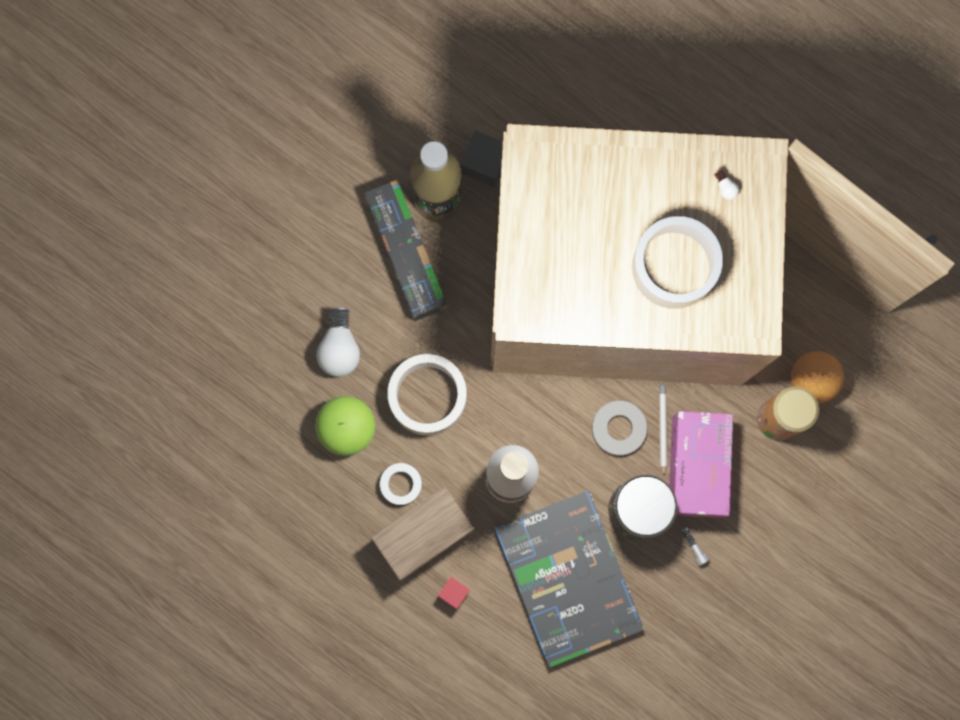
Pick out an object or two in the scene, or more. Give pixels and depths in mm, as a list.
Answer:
- bulb (726, 185): 1957 mm

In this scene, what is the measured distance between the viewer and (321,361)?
2202 millimetres

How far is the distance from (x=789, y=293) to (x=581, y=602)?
1.531 feet

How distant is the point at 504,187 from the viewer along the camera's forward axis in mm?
1973

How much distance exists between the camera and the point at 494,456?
2.08m

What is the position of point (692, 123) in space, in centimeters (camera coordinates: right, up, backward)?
(27.0, 30.0, -228.5)

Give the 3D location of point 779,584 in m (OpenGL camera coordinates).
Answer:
(0.368, -0.276, -2.212)

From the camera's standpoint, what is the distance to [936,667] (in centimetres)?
220.1

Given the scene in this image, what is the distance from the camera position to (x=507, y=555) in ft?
7.22

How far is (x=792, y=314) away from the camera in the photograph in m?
2.25

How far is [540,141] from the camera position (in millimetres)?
1979

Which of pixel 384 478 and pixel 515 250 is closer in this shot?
pixel 515 250

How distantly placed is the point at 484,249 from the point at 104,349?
0.49 m

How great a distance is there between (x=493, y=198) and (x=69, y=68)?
565mm

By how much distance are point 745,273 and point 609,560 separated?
0.43 meters

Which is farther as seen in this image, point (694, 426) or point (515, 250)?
point (694, 426)

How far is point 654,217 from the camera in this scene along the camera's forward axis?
1969mm
